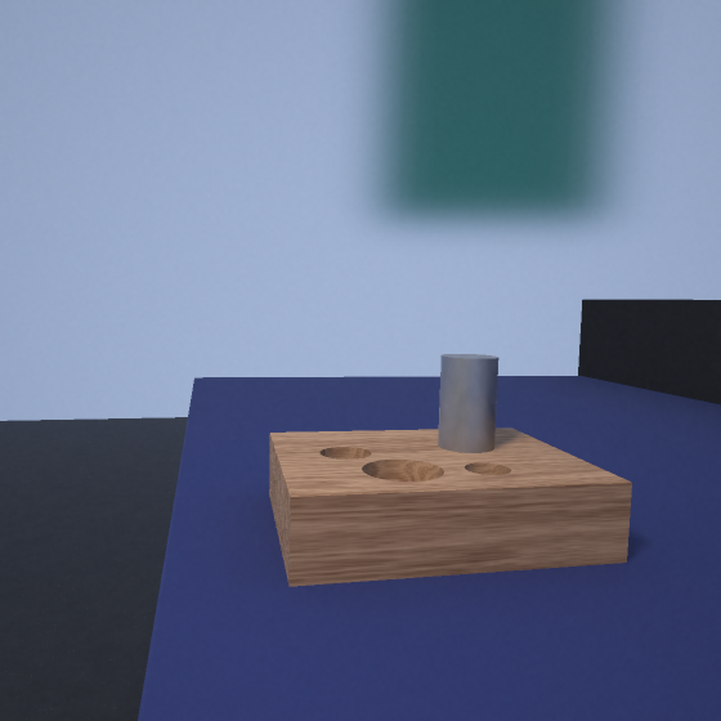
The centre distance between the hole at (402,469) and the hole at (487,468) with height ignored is 58 mm.
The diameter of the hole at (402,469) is 54 mm.
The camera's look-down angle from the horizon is 5 deg.
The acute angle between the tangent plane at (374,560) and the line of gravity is 0 deg.
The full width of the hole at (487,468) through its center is 31 mm.
